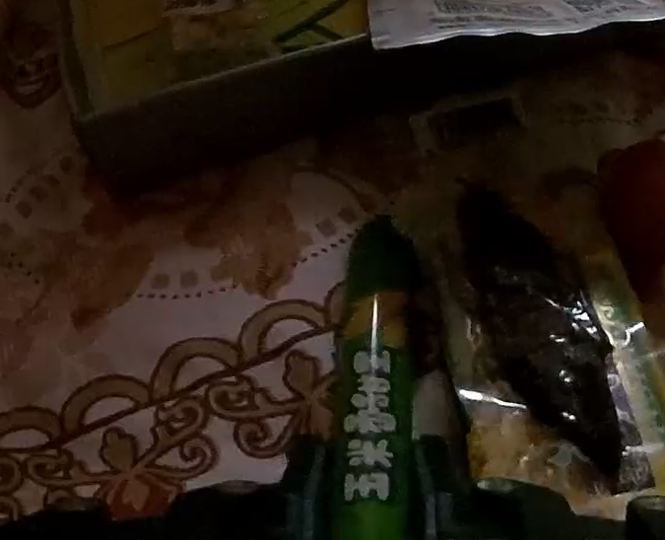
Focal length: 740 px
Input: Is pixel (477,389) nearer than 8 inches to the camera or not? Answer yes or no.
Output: yes
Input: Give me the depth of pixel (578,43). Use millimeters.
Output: Roughly 235 millimeters.
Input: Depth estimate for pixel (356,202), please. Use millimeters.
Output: Its depth is about 215 millimeters.
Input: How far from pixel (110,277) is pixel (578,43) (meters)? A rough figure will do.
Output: About 0.17 meters, straight-line.
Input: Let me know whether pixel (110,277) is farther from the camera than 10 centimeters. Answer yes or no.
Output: yes
